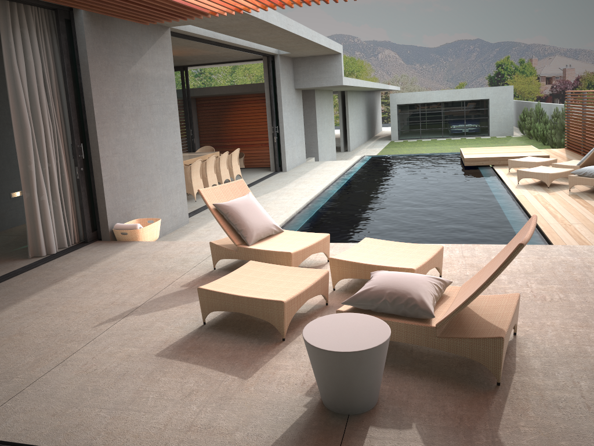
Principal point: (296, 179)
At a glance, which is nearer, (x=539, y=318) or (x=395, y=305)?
(x=395, y=305)

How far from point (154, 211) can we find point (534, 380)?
6043mm

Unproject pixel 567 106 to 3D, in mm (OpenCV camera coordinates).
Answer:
(8076, -2187, 15299)

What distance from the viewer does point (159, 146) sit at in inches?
313

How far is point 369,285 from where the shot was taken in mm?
3318

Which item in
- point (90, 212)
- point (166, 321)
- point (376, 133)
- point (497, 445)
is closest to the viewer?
point (497, 445)

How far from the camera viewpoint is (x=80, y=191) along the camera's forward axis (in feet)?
21.3

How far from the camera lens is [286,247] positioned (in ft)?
16.0

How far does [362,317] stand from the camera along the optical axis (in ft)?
9.56

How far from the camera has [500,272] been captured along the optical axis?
8.99 ft

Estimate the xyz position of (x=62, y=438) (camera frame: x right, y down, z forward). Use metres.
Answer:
(-1.21, 1.33, 2.63)

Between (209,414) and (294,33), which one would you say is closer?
(209,414)

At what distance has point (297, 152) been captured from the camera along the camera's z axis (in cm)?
1581

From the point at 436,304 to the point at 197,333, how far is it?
1726 millimetres

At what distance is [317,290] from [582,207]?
6.07m

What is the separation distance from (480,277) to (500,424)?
990 mm

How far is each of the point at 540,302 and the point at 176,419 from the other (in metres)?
2.79

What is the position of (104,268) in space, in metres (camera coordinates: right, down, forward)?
(-2.07, 0.95, 5.51)

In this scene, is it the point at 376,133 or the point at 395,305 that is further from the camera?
the point at 376,133

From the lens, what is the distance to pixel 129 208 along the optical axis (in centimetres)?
713

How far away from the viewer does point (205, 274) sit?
5097 millimetres

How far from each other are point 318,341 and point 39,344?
231 cm

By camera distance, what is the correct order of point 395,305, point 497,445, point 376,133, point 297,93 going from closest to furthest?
point 497,445 → point 395,305 → point 297,93 → point 376,133
